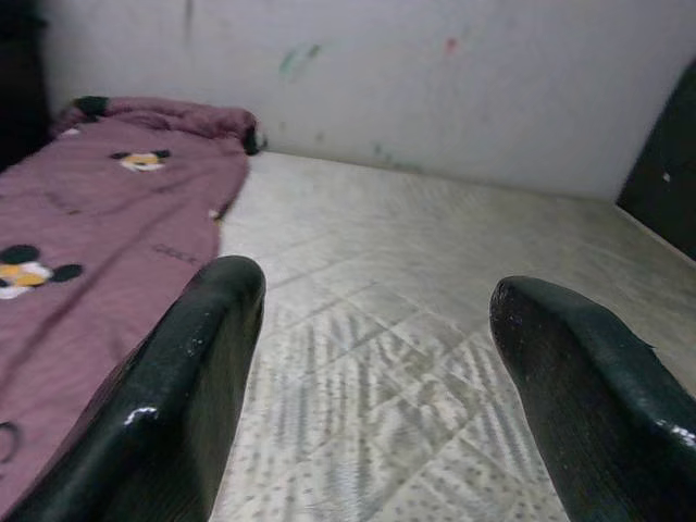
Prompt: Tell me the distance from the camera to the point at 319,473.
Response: Approximately 49.1 centimeters.

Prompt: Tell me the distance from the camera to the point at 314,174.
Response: Approximately 124.3 centimeters.

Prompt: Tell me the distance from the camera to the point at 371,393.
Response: Approximately 60.3 centimeters.

